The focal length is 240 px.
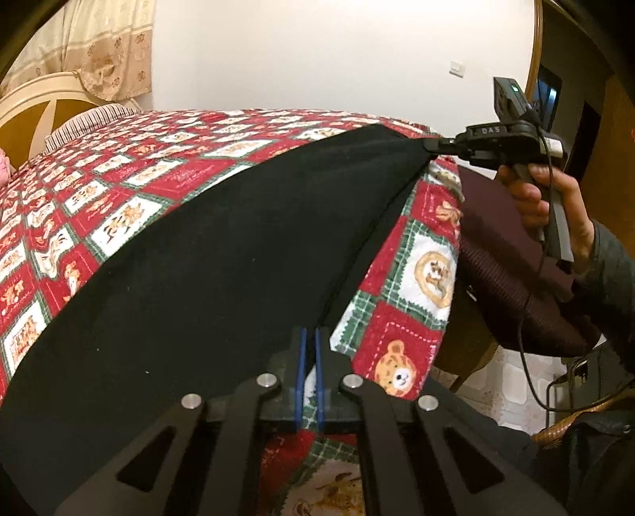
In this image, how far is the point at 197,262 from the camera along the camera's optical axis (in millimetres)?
144

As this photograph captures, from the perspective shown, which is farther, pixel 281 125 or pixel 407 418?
pixel 281 125

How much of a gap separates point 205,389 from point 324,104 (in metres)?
1.511

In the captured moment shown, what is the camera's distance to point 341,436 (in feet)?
0.340

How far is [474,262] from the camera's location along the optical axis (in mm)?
235

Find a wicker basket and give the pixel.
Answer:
(554, 432)

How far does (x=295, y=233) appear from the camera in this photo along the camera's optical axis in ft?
0.555

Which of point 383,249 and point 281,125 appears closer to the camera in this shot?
point 383,249

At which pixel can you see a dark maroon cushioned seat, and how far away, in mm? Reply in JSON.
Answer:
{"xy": [508, 278], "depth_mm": 217}

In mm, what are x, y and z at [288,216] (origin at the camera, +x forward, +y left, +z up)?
(176, 16, 39)

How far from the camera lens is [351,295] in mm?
155

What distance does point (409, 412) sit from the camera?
6.5cm

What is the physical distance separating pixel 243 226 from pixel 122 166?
37.4cm

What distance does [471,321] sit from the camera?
0.405 metres

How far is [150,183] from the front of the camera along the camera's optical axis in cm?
24.5

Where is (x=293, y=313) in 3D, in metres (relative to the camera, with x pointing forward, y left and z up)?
(0.138, 0.009, -0.025)

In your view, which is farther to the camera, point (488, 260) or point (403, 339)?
point (488, 260)

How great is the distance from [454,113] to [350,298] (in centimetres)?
136.1

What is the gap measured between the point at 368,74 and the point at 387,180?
124.9 centimetres
